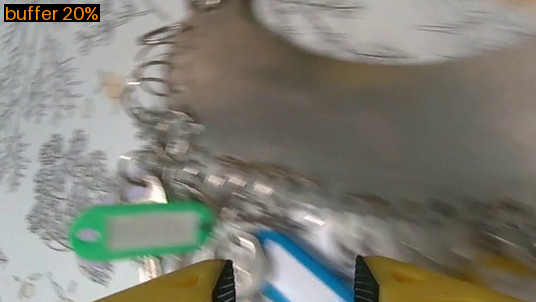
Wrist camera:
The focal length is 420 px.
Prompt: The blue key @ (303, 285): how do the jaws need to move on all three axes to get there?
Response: Right: 0.4 cm, then down: 3.9 cm, then forward: 3.4 cm

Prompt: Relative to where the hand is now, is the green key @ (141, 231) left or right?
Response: Left

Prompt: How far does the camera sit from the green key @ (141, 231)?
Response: 14.4 cm

